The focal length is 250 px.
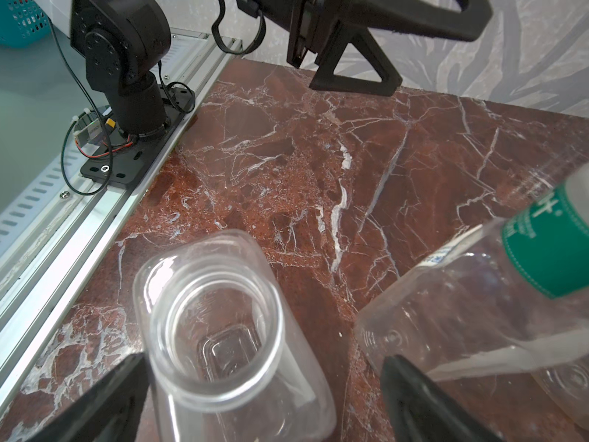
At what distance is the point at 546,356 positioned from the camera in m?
0.116

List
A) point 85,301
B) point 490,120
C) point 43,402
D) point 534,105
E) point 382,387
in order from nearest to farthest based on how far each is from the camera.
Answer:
point 382,387 < point 43,402 < point 85,301 < point 490,120 < point 534,105

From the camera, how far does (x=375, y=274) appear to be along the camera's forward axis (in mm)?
266

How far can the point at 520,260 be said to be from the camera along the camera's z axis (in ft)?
0.350

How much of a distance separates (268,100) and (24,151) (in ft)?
1.150

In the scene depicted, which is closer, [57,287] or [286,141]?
[57,287]

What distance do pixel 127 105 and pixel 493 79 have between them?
640 mm

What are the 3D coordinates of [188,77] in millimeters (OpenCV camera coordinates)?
(-190, -239, 423)

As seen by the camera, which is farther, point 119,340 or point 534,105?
point 534,105

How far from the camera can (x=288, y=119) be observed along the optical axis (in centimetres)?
39.3

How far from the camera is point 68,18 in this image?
0.204 meters

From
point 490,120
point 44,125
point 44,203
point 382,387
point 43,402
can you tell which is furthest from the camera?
point 490,120

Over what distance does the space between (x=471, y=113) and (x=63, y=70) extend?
0.701 m

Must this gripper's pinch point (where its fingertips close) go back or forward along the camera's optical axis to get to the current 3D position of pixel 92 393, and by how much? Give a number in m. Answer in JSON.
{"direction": "back", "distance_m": 0.030}

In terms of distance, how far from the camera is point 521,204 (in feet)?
1.158

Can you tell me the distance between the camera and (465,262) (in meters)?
0.127

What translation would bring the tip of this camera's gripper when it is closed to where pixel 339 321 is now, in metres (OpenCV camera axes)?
(0.051, 0.035, 0.140)

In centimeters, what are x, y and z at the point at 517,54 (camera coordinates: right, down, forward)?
(38.8, -27.4, 49.5)

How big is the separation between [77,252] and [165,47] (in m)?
0.225

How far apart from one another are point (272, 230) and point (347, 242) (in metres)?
0.083

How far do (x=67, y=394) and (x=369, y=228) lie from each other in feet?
1.015

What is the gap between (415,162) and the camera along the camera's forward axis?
37.3 cm

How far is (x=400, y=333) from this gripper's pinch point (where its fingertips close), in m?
0.116

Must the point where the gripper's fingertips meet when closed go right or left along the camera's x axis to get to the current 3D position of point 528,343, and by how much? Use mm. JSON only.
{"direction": "right", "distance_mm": 107}

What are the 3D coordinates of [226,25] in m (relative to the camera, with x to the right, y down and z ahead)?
(-0.147, -0.387, 0.515)

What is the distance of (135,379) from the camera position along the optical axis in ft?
0.261

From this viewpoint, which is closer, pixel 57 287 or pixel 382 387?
pixel 382 387
